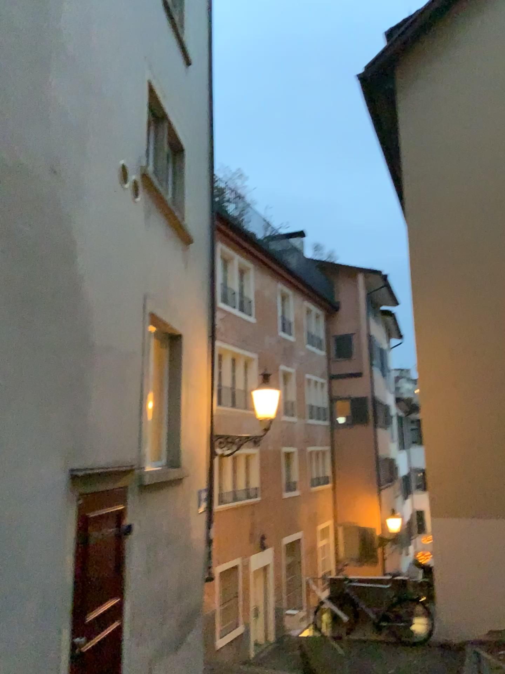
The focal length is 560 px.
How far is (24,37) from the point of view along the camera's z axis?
3.35 m

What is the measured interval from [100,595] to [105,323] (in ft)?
6.73

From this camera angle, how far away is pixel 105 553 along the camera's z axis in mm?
4199

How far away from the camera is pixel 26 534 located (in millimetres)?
3324

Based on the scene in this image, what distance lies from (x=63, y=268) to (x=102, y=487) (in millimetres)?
1691

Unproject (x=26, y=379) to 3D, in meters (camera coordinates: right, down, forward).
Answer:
(-1.37, 0.30, 3.41)

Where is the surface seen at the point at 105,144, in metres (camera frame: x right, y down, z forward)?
(-1.25, -1.58, 4.78)

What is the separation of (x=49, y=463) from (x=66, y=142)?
224 cm

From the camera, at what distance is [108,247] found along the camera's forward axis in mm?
4707

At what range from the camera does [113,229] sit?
4848mm

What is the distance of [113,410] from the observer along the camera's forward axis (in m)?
4.70

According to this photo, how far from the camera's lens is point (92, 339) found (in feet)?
14.4

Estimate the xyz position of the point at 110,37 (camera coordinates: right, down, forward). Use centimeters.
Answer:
(-121, -251, 480)

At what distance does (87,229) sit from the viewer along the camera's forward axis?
4332 mm

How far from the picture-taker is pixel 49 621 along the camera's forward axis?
11.8 ft
